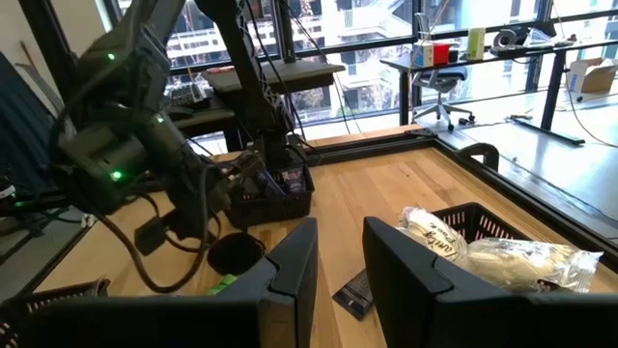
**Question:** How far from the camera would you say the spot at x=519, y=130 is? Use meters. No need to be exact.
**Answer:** ~2.91 m

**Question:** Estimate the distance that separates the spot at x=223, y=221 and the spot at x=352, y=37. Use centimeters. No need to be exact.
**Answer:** ~322 cm

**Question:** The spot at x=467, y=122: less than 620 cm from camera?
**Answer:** yes

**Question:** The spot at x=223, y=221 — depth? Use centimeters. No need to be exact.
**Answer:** ~54 cm

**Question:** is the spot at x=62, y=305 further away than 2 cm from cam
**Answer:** yes

